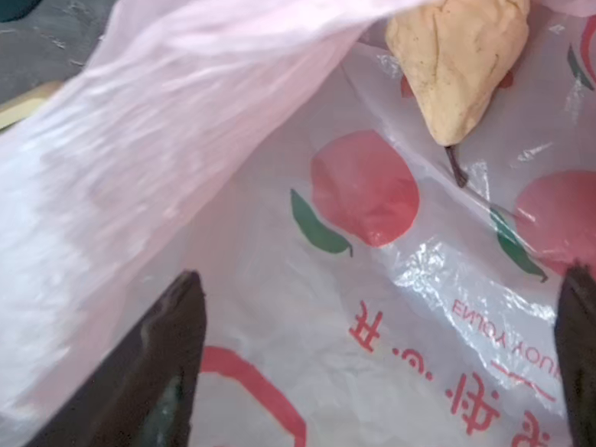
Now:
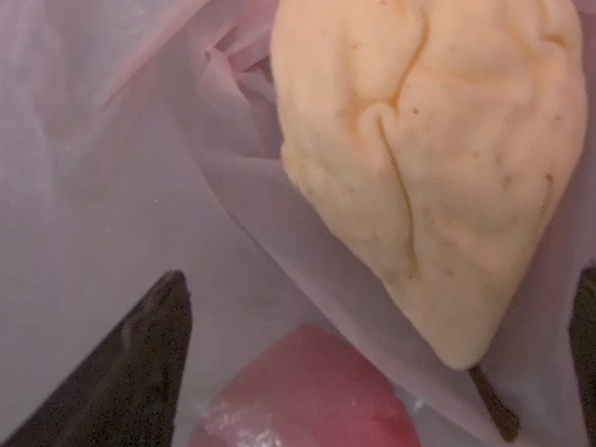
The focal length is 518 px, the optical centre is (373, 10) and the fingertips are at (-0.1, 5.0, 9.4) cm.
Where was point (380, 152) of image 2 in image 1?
[431, 25]
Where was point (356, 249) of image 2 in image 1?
[403, 70]
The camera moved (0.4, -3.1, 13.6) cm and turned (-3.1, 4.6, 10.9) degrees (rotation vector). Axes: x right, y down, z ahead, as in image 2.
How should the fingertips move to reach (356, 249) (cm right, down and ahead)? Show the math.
Same point in image 1: (403, 70)
Lens distortion: small
Corrected for the turn = (403, 70) rotated by (3.1, -4.6, -10.9) degrees = (370, 39)
Parallax in y = 39 - 249 = -210 px
Pixels from centre = 39 - 10 = 29 px
Depth = (focal length * move down - pixels from centre * move ahead) / parallax = (518 * (-3.1) - 29 * 13.6) / (-210) = (-1605.8 - 394.4) / (-210) = -2000.2 / (-210) = 9.5 cm
Right of the camera: about -0.3 cm
Down from the camera: about 4.1 cm
From the fingertips = (right, down, depth) - fingertips = (-0.3, 4.1, 9.5) - (-0.1, 5.0, 9.4) = (-0.2, -0.9, 0.1) cm
Between the fingers? maybe
